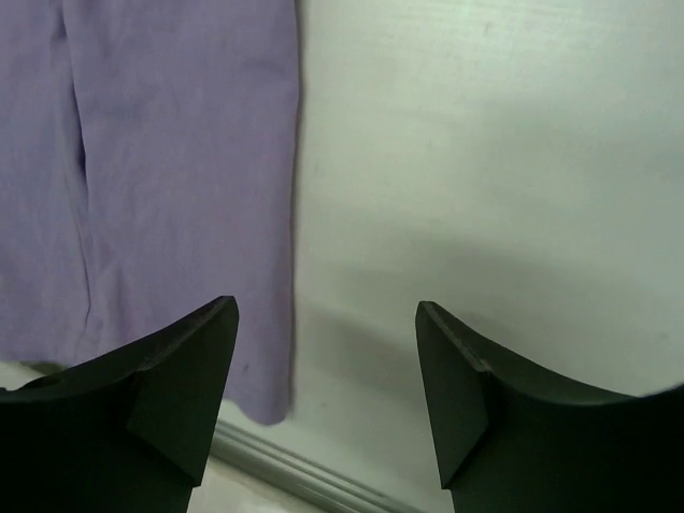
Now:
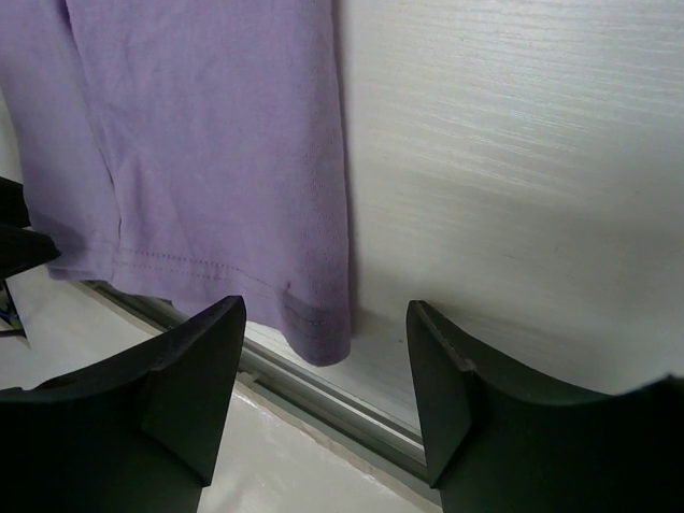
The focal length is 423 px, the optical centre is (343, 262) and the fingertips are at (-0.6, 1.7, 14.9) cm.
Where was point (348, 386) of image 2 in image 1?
[286, 445]
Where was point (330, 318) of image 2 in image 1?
[275, 392]
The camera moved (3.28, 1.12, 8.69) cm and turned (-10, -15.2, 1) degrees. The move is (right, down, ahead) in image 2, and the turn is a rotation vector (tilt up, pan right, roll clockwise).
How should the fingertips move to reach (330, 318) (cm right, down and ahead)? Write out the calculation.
Same point in image 1: (275, 392)
Lens distortion: small
Corrected for the turn = (275, 392) rotated by (10, 15.2, -1) degrees = (390, 314)
Shift in x = 390 - 330 = 60 px
Pixels from centre = 390 - 343 = 47 px
Depth = (focal length * move right - pixels from centre * move ahead) / shift = (423 * 3.28 - 47 * 8.69) / 60 = (1387.44 - 408.43) / 60 = 979.01 / 60 = 16.3 cm
Right of the camera = (x - centre x) * depth / focal length = (330 - 343) * 16.3 / 423 = -0.5 cm
Down from the camera = (y - centre y) * depth / focal length = (318 - 262) * 16.3 / 423 = 2.2 cm
From the fingertips = (right, down, depth) - fingertips = (-0.5, 2.2, 16.3) - (-0.6, 1.7, 14.9) = (0.1, 0.5, 1.4) cm
Would closing now pinch that exact spot? maybe
